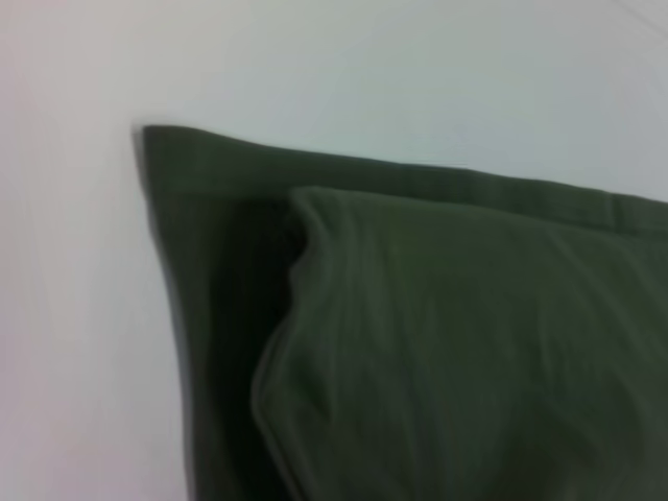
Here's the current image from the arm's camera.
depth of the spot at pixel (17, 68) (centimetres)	17
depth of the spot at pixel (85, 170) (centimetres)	18
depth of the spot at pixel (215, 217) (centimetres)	19
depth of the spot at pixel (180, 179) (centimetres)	19
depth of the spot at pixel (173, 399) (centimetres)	17
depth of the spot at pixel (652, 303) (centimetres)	31
